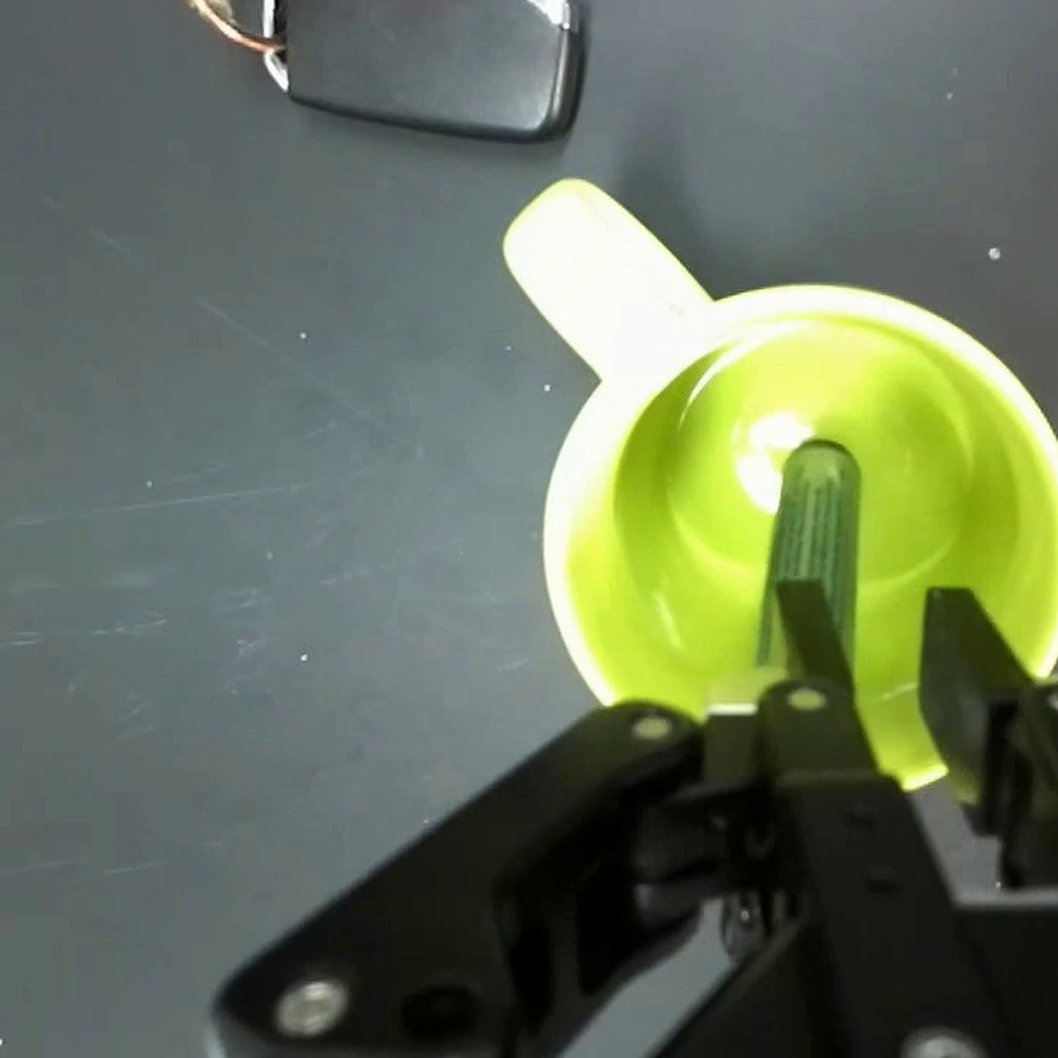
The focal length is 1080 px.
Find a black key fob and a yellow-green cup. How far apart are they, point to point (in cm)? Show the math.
Black key fob: at (462, 68), depth ≈ 24.5 cm
Yellow-green cup: at (748, 372), depth ≈ 25.7 cm
Difference in the image plane ≈ 9.4 cm
Depth difference = 25.7 - 24.5 = 1.2 cm
Total distance = √(difference in the image plane² + depth difference²) = √(9.4² + 1.2²) = 9.5 cm
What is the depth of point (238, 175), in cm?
26.9
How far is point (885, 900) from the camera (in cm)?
8.7
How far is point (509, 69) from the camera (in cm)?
24.4
